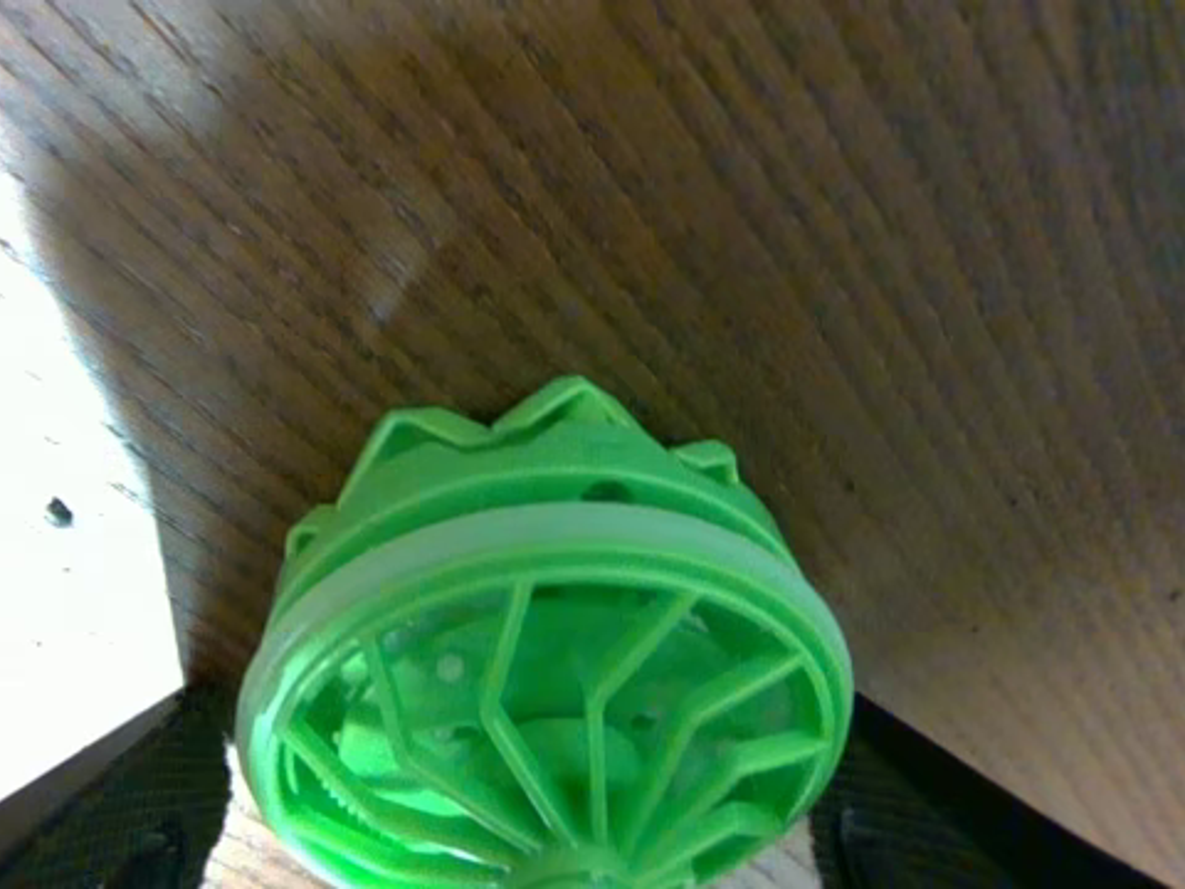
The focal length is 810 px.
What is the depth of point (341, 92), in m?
0.060
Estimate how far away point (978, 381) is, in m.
0.077
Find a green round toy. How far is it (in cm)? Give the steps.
Location: (544, 692)
Opposite edges: (268, 630), (841, 635)
Apparent span = √((841 − 268)² + (635 − 630)²) = 573 px
Actual span ≈ 4.4 cm
Distance = focal length × actual span / apparent span = 810 × 4.4 / 573 = 6.2 cm
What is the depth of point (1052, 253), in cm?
7.0
